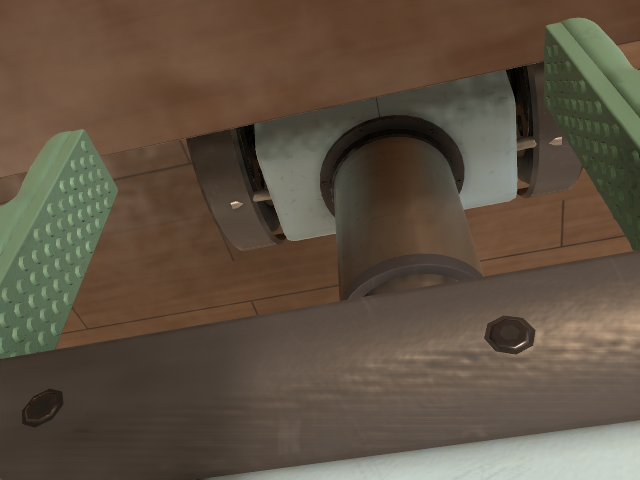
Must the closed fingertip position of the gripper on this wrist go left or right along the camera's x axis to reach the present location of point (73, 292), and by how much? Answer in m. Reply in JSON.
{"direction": "left", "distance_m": 0.052}

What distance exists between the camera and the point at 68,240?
0.13 meters

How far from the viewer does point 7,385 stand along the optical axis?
0.07 meters

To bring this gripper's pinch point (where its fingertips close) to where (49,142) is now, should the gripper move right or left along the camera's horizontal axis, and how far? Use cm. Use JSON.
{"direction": "left", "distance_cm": 6.4}

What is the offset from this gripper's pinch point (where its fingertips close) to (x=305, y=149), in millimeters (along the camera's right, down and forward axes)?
(-17, -89, 654)

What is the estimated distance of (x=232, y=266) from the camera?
1.44m

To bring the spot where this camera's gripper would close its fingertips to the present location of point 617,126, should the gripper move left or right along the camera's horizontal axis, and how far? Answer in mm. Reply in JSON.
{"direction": "right", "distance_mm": 53}

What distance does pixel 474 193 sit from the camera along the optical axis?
85.2 cm

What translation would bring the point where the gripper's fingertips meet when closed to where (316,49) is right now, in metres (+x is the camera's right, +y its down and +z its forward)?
(0.000, -0.068, 0.167)

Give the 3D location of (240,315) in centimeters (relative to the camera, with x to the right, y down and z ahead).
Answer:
(-20.4, 19.3, 155.6)

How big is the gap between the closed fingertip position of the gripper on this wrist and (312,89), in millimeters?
189

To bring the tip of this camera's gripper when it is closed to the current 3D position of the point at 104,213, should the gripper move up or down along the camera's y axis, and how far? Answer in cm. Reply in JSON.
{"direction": "down", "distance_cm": 2.4}

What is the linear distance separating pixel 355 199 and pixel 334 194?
92 mm

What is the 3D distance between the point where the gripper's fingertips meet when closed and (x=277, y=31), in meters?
0.18

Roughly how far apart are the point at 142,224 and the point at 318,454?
4.465 ft

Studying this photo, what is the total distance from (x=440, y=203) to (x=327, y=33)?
0.39m

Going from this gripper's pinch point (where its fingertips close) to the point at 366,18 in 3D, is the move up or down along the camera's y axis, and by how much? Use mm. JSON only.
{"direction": "up", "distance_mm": 81}

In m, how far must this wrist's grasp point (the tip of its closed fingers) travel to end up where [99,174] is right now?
0.06

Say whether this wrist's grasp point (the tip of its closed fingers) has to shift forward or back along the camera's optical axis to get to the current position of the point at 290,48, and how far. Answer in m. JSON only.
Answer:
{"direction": "forward", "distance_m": 0.166}

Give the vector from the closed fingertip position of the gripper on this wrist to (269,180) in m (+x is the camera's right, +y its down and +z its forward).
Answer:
(-0.067, -0.051, 0.685)
